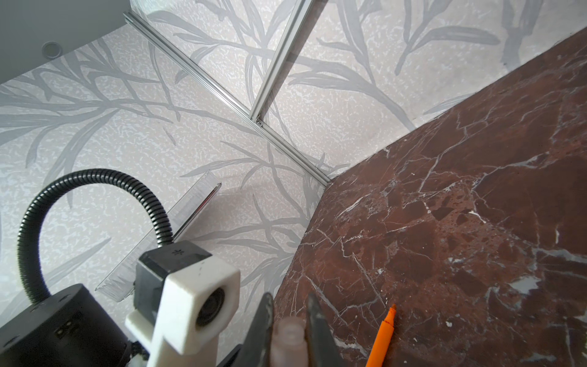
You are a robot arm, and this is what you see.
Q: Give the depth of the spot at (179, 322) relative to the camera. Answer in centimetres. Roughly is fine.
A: around 9 centimetres
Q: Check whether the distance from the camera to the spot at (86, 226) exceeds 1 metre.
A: no
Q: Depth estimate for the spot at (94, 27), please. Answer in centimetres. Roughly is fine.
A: around 68 centimetres
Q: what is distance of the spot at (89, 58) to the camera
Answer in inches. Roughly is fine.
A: around 26 inches
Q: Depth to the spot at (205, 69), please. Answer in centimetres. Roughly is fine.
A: around 78 centimetres
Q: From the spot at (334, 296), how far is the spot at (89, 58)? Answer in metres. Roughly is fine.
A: around 0.98 metres
